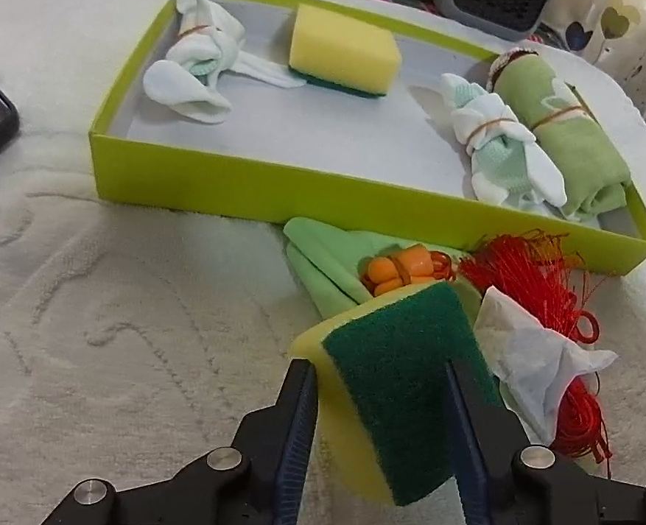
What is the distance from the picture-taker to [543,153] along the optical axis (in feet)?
0.665

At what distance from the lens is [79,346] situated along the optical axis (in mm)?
136

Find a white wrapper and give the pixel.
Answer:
(540, 365)

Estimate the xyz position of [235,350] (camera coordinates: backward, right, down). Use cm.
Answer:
(-15.1, -3.0, 3.0)

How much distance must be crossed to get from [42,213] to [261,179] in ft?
0.305

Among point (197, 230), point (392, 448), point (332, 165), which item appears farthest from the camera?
point (332, 165)

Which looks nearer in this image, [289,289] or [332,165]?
[289,289]

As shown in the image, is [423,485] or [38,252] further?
[38,252]

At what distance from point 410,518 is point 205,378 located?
0.082 meters

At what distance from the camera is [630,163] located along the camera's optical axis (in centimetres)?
31.3

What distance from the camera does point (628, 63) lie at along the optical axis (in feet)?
1.918

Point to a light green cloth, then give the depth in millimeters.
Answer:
(326, 262), 163 millimeters

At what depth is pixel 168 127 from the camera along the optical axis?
0.194 meters

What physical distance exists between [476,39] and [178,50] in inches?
12.10

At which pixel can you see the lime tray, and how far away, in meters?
(259, 200), 0.168 meters

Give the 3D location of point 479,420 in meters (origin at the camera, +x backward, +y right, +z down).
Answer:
(-0.087, 0.032, 0.033)

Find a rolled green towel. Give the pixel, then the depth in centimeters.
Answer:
[560,134], 22.1 centimeters

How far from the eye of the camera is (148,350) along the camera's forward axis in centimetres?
14.3

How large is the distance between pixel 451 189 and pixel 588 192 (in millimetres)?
76

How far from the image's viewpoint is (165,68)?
0.520 feet

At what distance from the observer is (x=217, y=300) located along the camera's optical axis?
6.29 inches
